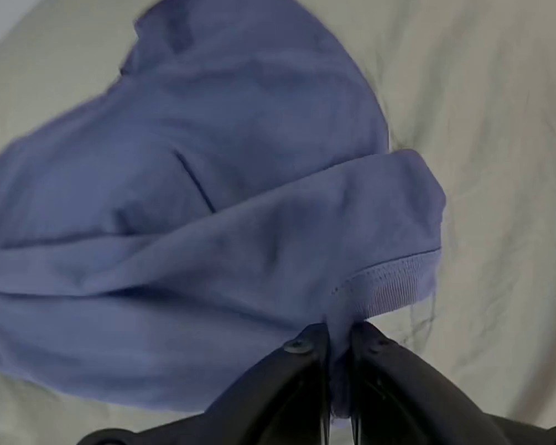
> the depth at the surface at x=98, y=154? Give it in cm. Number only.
25.3
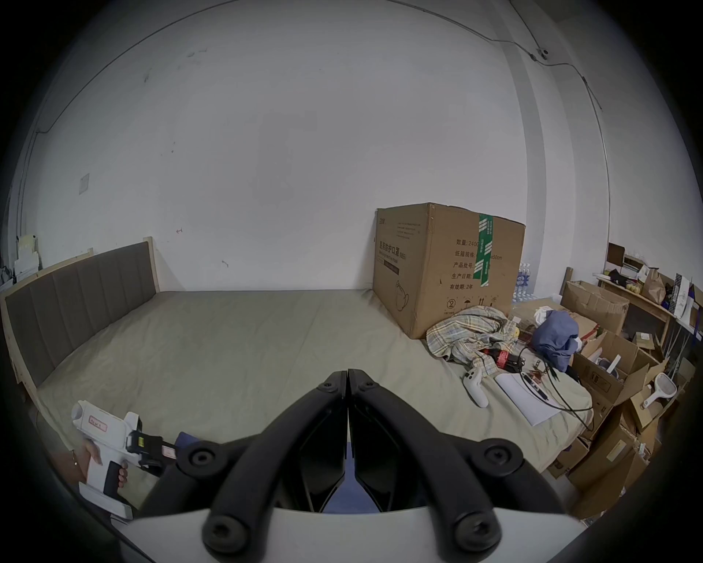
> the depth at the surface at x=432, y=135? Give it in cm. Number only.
107.2
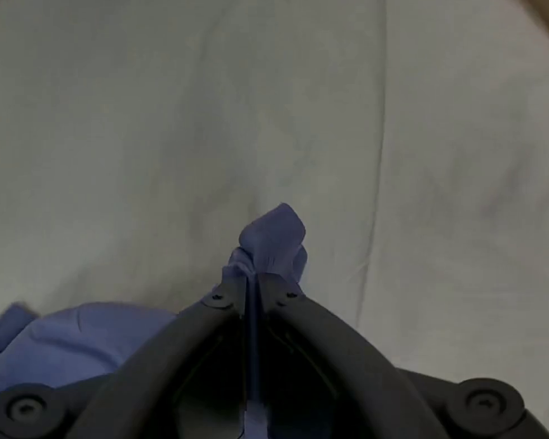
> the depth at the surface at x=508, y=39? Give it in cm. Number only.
32.5
